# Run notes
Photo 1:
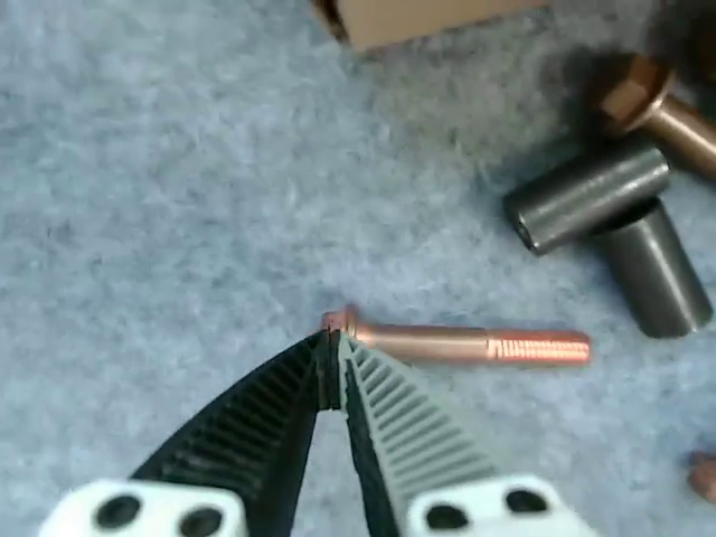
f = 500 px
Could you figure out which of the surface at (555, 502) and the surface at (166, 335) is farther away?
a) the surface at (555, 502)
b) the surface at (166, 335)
b
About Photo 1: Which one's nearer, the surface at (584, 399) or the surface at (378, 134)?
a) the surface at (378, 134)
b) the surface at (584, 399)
a
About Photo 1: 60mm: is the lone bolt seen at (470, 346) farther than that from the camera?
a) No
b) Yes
b
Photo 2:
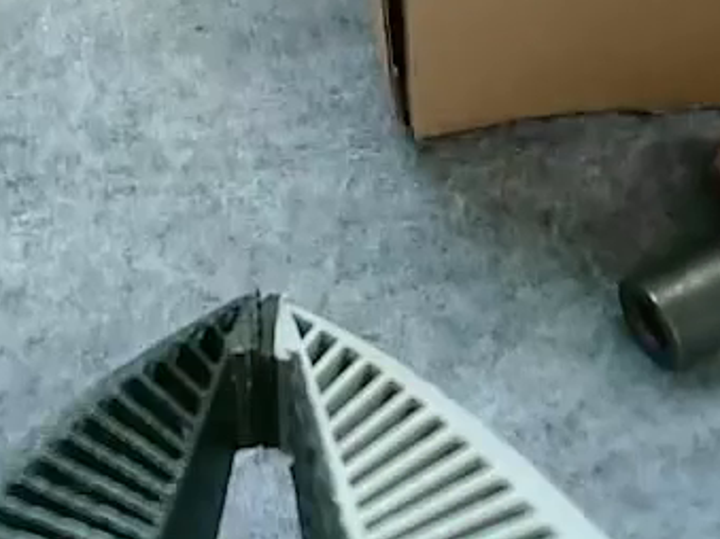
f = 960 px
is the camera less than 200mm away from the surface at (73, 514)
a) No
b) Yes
b
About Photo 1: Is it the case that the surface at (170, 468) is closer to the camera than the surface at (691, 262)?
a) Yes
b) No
a
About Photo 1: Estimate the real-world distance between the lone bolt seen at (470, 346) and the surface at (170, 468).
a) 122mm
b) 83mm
b
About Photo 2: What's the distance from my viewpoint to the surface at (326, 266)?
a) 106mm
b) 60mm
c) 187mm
c
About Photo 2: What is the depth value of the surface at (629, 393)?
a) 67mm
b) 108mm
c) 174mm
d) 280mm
c
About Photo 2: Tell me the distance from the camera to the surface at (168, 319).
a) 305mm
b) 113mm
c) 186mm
c
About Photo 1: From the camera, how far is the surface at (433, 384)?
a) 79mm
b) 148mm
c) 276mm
b
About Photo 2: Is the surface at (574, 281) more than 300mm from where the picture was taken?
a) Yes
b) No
b
